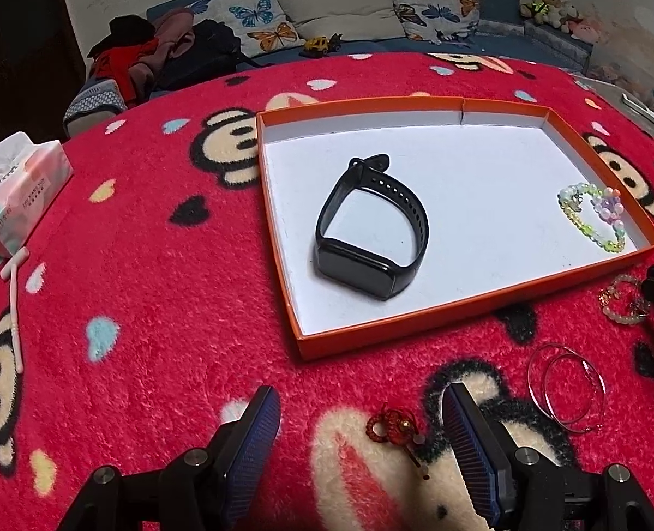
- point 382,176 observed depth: 216mm.
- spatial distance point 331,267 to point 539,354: 129mm.
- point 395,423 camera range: 138mm.
